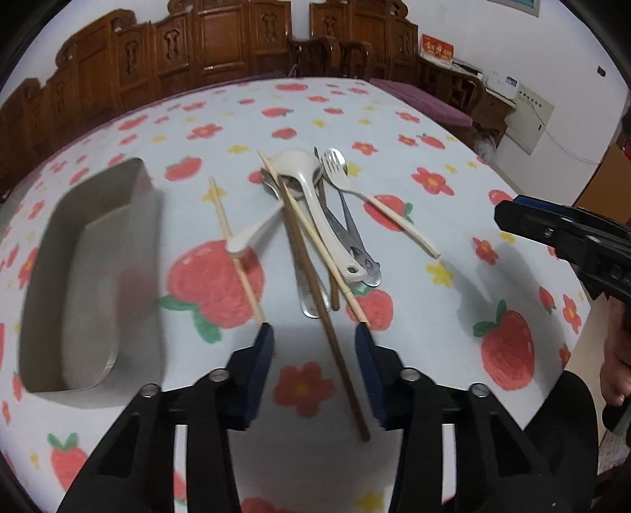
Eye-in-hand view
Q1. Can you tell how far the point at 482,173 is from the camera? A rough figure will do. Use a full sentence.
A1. The point at 482,173 lies at roughly 31 cm from the camera.

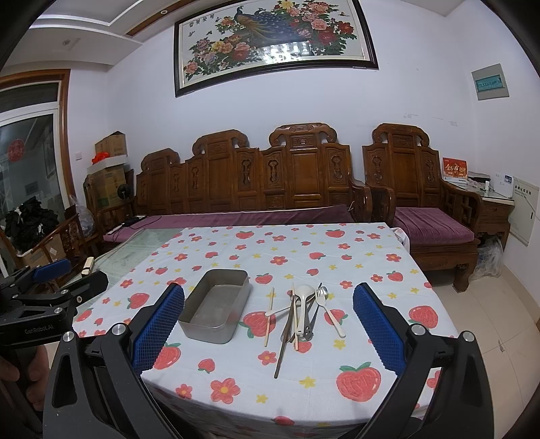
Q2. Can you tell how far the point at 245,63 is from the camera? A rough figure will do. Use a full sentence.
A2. The point at 245,63 lies at roughly 134 cm from the camera.

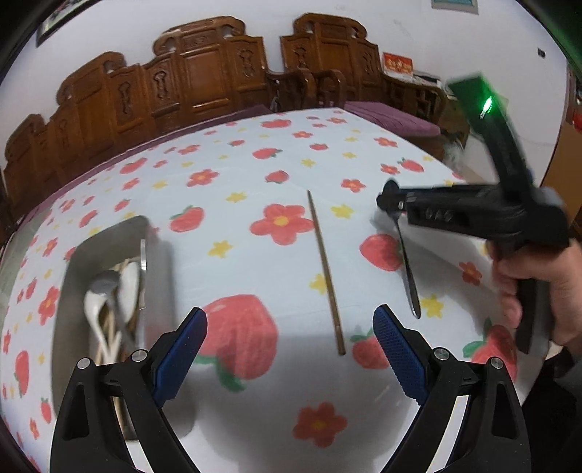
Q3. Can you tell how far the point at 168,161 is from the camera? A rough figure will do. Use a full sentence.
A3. The point at 168,161 lies at roughly 41 cm from the camera.

